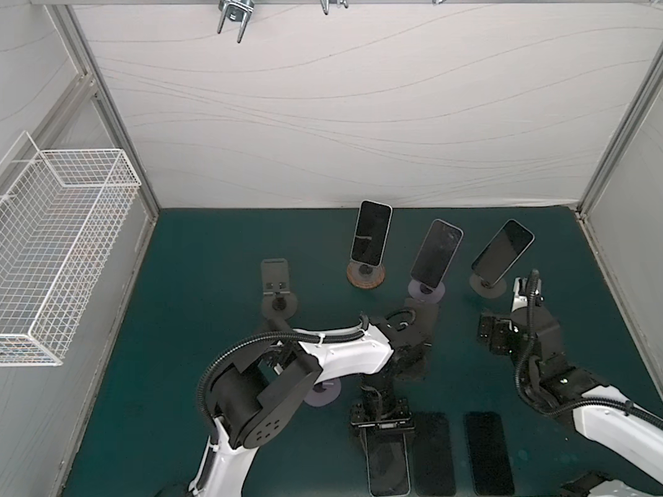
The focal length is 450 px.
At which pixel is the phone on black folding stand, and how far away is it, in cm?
(491, 468), 81.6 cm
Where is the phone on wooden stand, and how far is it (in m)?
(377, 215), 1.008 m
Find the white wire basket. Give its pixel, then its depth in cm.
(12, 275), 70.1 cm
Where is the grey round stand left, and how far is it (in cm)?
(278, 304), 105.8 cm
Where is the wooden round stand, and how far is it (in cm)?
(364, 277), 110.1 cm
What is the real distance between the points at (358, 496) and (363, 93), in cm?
80.9
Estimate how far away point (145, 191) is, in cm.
119.8
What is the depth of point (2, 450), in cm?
73.6
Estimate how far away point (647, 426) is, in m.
0.530
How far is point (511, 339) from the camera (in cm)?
69.2
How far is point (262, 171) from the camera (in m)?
1.186
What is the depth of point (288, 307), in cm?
105.0
